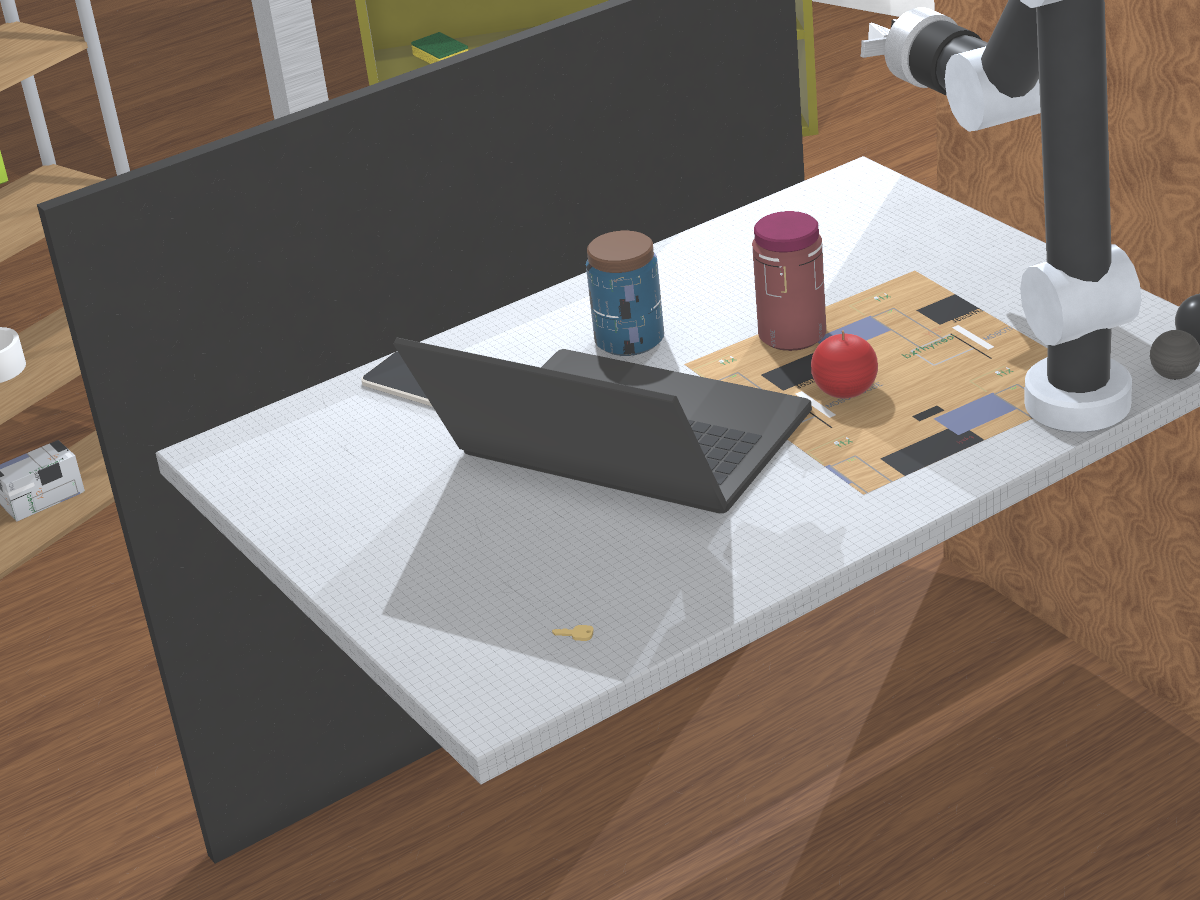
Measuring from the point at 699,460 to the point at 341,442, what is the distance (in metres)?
0.442

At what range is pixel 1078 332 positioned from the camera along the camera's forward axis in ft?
7.047

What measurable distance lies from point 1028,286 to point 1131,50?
45.5cm

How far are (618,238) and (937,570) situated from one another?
3.248 feet

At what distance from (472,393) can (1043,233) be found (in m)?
0.911

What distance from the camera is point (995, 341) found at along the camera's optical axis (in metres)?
2.364

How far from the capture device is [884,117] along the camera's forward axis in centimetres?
442.5

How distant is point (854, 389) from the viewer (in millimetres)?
2270

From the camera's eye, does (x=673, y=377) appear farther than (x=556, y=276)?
No

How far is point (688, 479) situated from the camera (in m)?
2.113

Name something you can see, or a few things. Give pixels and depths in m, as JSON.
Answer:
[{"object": "ball", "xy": [1175, 354], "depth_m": 2.236}, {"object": "key", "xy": [576, 632], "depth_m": 2.010}]

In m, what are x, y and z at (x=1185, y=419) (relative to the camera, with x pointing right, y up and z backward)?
(0.694, 0.036, -2.648)

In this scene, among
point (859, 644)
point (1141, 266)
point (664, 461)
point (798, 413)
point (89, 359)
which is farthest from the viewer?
point (859, 644)

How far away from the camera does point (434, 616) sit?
205.6cm

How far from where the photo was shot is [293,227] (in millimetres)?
2489

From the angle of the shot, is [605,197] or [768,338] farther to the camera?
[605,197]

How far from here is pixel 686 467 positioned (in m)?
2.093

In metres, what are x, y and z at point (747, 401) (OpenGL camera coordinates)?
(0.151, 0.050, -2.290)
